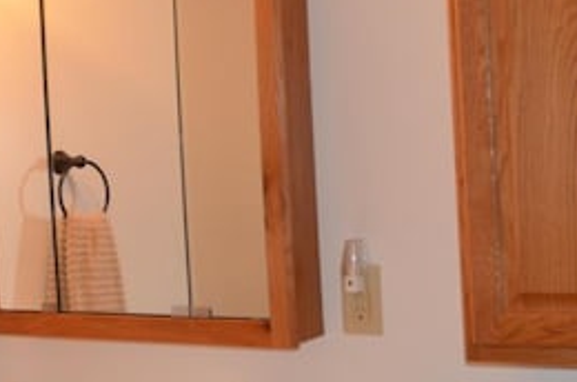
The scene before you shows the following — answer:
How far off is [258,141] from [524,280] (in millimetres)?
661

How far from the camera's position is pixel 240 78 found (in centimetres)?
215

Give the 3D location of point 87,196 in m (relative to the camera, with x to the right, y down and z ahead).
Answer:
(-0.42, 0.01, 2.41)

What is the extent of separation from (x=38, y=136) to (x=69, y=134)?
88mm

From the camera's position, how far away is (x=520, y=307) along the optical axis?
168 cm

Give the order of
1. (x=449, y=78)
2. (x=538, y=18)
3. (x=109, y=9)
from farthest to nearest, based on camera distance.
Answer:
(x=109, y=9) > (x=449, y=78) > (x=538, y=18)

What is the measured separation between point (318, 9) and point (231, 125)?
11.1 inches

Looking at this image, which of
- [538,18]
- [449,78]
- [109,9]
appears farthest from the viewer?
[109,9]

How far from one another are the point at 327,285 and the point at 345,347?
127 millimetres

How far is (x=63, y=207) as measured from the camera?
244cm

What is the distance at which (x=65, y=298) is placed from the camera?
2.42 m

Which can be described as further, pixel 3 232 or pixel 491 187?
pixel 3 232

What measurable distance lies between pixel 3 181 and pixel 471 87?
1240 millimetres

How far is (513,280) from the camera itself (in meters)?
1.68

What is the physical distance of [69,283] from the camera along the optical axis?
2.42 meters

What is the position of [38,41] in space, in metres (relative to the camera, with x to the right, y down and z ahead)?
(-0.54, -0.32, 2.45)

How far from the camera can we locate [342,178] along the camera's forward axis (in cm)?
213

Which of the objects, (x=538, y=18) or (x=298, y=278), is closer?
(x=538, y=18)

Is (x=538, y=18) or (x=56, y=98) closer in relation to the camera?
(x=538, y=18)

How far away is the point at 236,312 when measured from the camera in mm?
2163

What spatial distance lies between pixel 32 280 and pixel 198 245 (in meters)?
0.46

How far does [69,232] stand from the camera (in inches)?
95.8

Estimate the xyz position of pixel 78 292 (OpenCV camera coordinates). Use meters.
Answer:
(-0.44, 0.22, 2.41)
